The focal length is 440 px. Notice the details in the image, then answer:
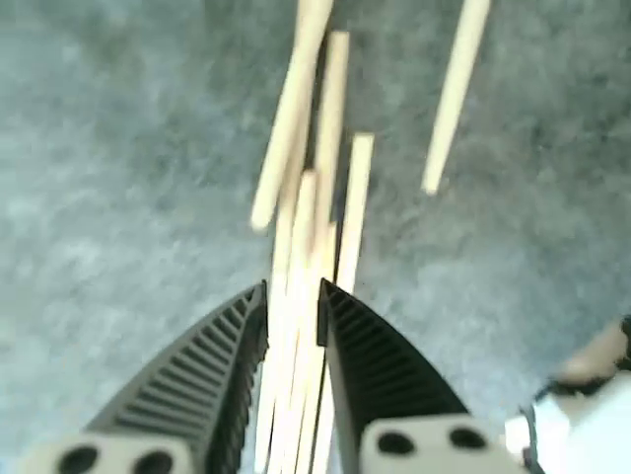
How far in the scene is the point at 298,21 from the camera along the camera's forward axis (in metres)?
0.111

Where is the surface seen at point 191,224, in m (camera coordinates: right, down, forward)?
(-0.037, -0.005, 0.135)

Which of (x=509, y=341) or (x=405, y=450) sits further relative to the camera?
(x=509, y=341)

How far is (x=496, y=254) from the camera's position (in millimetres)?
157

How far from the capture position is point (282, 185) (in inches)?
5.14

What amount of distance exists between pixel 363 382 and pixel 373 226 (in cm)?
6.3

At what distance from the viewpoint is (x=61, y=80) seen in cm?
11.1

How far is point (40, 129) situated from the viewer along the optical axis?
0.116 metres

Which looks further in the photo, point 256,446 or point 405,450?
point 256,446

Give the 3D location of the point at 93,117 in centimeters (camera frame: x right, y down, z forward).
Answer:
(-5.7, -3.2, 11.6)

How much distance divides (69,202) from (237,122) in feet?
0.173

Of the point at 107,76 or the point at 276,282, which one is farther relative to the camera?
the point at 276,282

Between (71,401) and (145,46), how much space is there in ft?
0.417

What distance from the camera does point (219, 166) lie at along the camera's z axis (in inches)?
5.00

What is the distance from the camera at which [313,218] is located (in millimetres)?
136

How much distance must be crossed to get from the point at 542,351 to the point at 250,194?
0.139 meters

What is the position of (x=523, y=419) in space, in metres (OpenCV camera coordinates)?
(0.096, 0.082, 0.205)

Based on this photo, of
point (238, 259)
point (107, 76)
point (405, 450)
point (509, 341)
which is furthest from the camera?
point (509, 341)

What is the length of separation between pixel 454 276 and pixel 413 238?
0.079 feet

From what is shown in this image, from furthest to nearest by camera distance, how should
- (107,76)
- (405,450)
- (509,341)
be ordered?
1. (509,341)
2. (107,76)
3. (405,450)

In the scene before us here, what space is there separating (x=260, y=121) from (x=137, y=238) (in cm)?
5.2

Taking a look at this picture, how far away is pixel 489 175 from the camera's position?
0.141 m

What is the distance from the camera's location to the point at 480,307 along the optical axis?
16.8 centimetres
